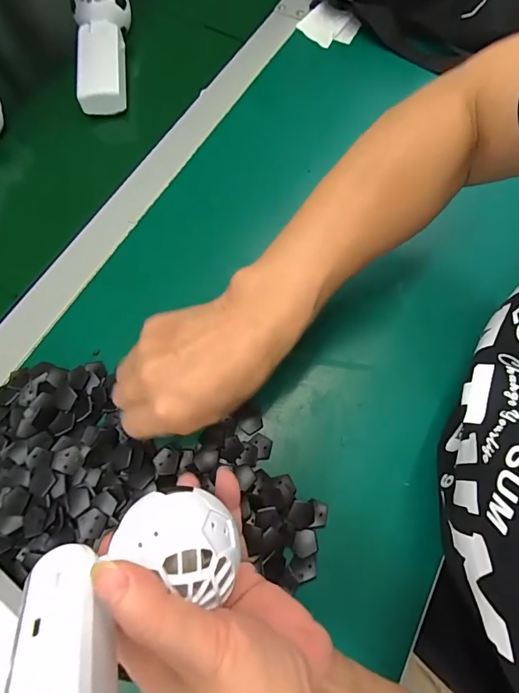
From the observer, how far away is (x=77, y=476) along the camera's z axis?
0.298 metres

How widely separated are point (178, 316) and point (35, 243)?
346mm

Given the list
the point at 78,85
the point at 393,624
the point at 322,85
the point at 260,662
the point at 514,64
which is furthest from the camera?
the point at 322,85

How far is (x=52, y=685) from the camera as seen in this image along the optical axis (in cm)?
14.4

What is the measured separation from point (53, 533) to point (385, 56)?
22.41 inches

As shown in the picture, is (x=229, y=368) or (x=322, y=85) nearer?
(x=229, y=368)

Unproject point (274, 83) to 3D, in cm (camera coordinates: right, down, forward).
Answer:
(1.8, -29.7, 45.4)

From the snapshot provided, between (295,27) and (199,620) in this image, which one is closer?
(199,620)

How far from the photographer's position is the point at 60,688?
0.143 m

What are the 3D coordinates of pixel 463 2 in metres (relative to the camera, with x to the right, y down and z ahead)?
(0.224, -0.376, 0.435)

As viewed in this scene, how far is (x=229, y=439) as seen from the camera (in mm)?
313

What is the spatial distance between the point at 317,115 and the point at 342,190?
278 mm

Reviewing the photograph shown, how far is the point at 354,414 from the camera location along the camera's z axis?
1.047ft

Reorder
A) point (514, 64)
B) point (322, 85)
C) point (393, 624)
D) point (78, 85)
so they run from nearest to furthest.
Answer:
point (514, 64) → point (393, 624) → point (78, 85) → point (322, 85)

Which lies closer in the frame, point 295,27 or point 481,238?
point 481,238

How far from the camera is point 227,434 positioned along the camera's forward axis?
31.5cm

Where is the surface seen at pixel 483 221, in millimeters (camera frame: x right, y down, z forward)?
(205, -115, 370)

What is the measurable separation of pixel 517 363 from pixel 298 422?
16.0 centimetres

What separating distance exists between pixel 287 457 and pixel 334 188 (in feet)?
0.630

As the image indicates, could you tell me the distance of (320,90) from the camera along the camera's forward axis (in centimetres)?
46.3

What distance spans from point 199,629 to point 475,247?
1.194 ft

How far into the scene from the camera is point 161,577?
0.588 ft

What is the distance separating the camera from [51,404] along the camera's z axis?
32.0cm
